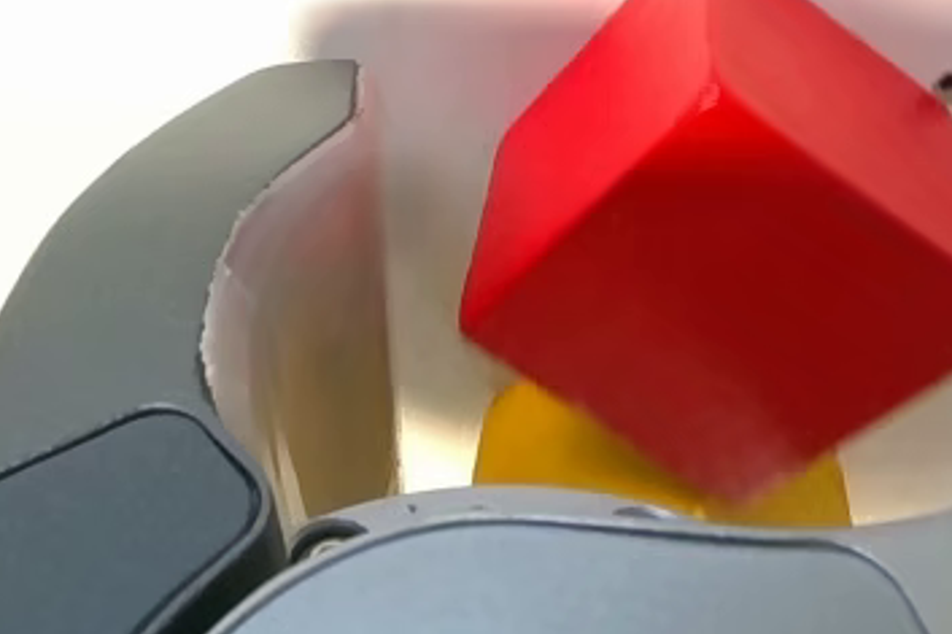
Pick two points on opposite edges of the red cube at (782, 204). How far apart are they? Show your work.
Real span: about 5.2 cm
Opposite edges: (617, 432), (886, 61)
Span in the image = sqrt((886 - 617)^2 + (432 - 61)^2) = 458 px
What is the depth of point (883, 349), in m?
0.103
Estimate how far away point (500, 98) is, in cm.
13.8
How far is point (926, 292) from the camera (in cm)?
9.8
